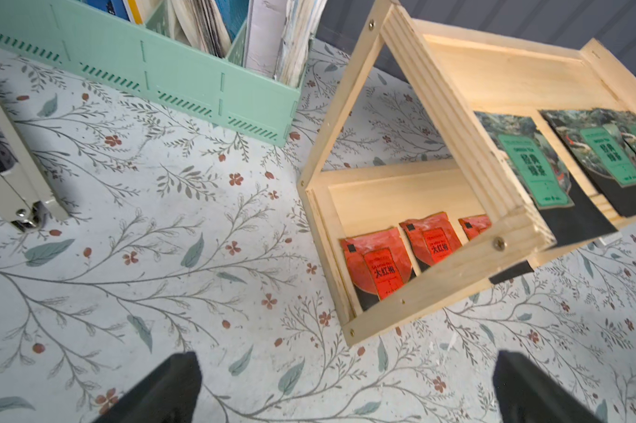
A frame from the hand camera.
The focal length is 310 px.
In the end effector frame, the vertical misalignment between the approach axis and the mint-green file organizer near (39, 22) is 8.7 cm up.
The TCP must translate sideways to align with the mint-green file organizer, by 29.9 cm to the left.
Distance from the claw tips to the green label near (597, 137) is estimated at 26.7 cm.
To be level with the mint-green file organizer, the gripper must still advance 28.4 cm.
